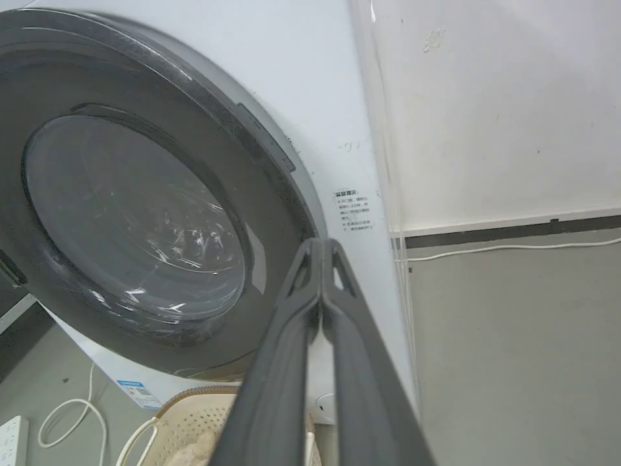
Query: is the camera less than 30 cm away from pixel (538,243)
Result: no
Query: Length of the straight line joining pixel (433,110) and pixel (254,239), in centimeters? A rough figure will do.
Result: about 63 cm
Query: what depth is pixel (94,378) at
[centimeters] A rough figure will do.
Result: about 88 cm
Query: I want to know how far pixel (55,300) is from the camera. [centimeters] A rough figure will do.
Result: about 47 cm
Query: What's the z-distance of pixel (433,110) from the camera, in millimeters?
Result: about 744 mm
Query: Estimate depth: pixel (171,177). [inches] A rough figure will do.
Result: about 15 in
